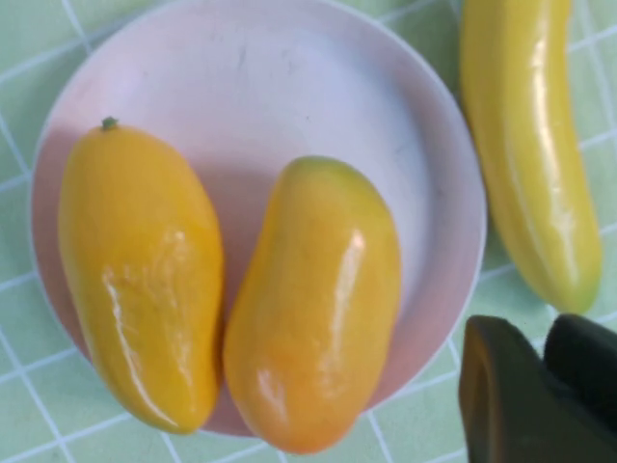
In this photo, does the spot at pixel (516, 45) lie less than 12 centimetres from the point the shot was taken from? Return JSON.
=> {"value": false}
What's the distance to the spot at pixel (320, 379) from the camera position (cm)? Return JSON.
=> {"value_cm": 22.1}
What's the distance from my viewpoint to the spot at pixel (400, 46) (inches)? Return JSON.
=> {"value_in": 9.1}
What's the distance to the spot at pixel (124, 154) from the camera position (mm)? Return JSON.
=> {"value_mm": 225}
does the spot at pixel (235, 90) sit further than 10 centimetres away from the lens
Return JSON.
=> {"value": true}
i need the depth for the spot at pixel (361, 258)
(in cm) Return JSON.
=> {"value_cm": 21.7}
